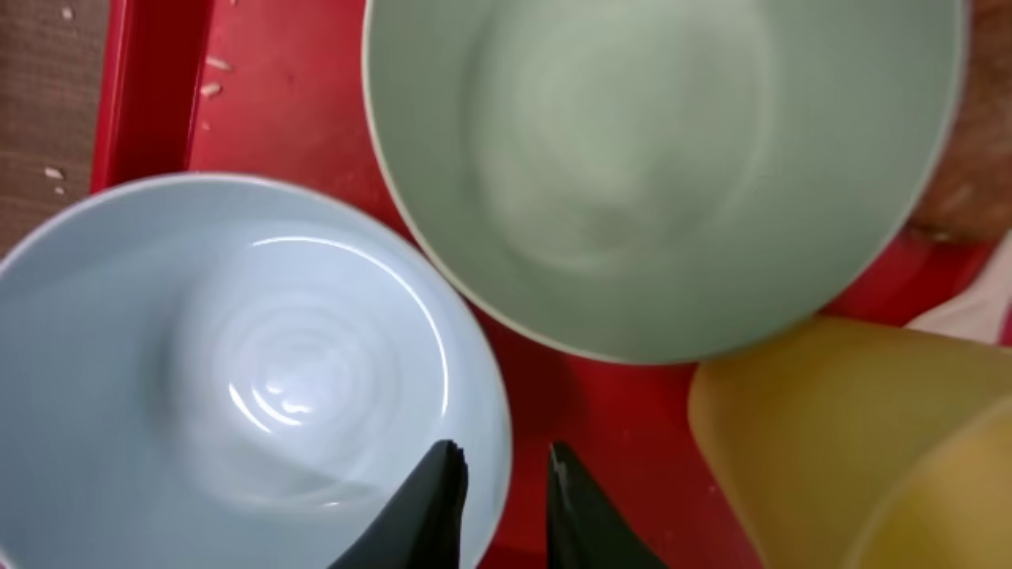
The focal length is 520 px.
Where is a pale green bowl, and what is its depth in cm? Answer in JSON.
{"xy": [664, 158], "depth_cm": 15.2}
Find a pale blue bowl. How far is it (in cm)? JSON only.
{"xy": [239, 380], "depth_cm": 15.7}
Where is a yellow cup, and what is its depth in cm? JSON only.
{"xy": [854, 443], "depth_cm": 9.0}
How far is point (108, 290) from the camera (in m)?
0.123
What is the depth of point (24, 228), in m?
0.149
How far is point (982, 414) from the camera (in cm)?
7.7
